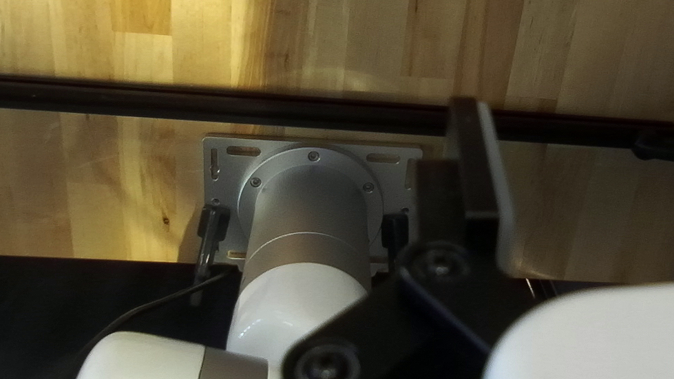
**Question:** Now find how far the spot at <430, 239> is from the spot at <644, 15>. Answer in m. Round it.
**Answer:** 0.54 m.

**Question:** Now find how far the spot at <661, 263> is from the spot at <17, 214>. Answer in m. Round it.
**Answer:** 0.59 m.

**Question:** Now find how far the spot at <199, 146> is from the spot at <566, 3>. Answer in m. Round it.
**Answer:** 0.33 m.

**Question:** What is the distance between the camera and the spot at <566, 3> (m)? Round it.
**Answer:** 0.56 m.

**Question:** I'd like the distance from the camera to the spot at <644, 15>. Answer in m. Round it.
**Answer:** 0.57 m.

